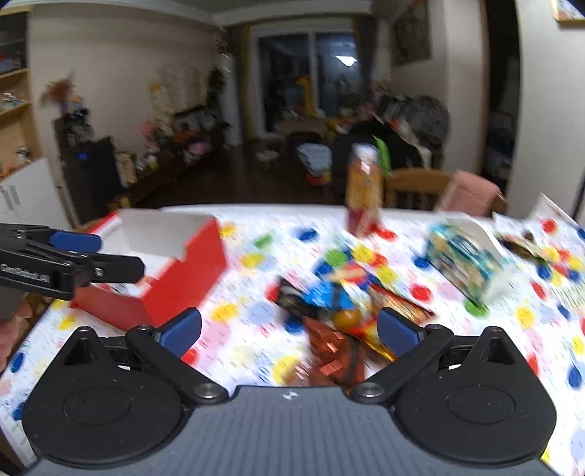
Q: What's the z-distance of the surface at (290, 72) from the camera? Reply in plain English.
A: From the lens, the surface at (290, 72) is about 13.7 feet away.
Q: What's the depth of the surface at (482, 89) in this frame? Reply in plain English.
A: The camera depth at the surface at (482, 89) is 4.7 feet.
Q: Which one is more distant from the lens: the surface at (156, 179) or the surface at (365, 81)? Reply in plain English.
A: Depth comparison of the surface at (156, 179) and the surface at (365, 81): the farther is the surface at (365, 81).
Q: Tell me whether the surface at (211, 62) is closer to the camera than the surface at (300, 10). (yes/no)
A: no
